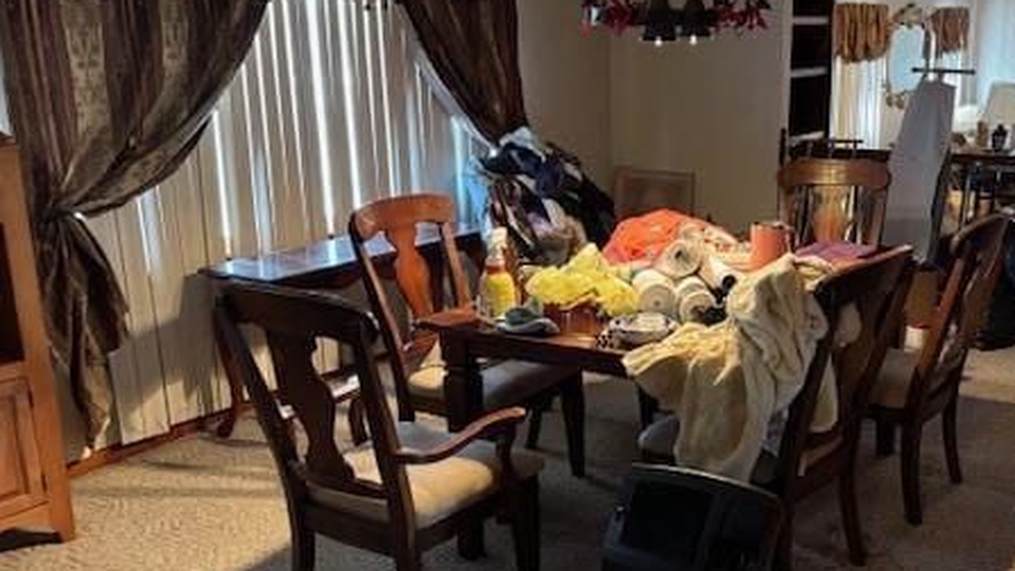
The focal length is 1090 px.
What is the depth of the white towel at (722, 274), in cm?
315.5
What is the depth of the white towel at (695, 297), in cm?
300.0
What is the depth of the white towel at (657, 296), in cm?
304.7
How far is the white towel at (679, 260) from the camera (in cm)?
320.3
